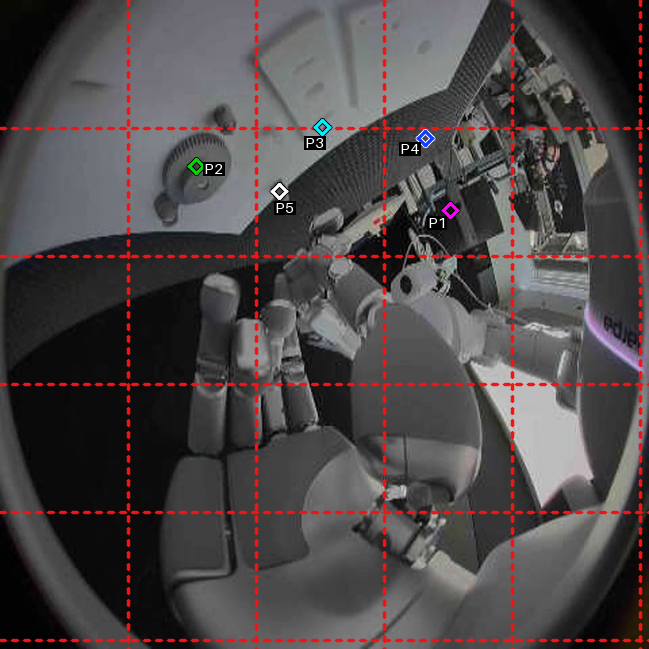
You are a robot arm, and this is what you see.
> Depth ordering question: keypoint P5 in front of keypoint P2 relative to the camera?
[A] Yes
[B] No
[B]
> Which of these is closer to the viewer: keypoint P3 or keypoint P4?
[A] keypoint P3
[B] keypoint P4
[A]
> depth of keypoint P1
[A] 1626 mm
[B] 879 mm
[B]
